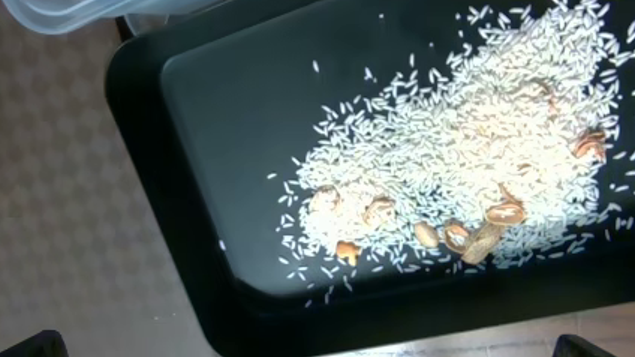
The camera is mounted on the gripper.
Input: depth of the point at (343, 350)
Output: Approx. 26.9cm
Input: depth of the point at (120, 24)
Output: Approx. 27.1cm
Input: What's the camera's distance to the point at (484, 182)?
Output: Approx. 25.7cm
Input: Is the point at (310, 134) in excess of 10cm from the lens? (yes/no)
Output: Yes
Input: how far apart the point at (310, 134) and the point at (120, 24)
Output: Approx. 12.3cm
